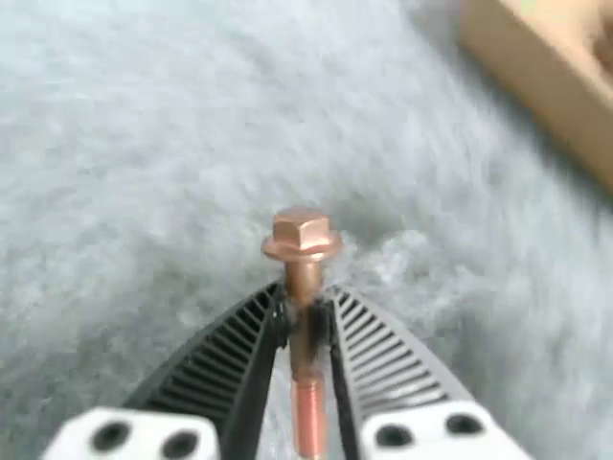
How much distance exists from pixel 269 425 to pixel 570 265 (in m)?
0.153

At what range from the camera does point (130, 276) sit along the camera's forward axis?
19.9 cm

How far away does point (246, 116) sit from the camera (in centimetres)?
23.3

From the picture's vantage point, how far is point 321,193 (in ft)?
0.706

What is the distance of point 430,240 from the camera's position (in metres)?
0.206

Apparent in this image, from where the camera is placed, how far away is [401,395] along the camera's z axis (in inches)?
3.32

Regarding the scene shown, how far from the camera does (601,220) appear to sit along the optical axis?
209mm

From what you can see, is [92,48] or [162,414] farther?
[92,48]

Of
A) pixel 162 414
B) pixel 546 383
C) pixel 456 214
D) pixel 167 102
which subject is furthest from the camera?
pixel 167 102

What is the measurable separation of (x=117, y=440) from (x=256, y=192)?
152mm

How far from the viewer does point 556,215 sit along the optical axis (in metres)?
0.210

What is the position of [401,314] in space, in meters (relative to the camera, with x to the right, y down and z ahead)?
(0.043, 0.037, 0.192)

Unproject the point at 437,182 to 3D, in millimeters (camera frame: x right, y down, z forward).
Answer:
(66, -24, 217)

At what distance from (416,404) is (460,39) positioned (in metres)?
0.231

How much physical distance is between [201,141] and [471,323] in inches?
6.27

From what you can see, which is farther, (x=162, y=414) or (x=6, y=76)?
(x=6, y=76)

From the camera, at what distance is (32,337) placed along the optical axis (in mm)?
189

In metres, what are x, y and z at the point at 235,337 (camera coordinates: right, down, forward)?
(-0.018, 0.027, 0.108)

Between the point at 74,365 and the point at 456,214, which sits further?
the point at 456,214

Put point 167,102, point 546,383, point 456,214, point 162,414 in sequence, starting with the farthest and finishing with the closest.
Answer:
point 167,102 → point 456,214 → point 546,383 → point 162,414

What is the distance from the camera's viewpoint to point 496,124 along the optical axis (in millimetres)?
229

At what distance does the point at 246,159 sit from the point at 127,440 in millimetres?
167

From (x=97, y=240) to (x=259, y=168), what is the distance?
8.5cm
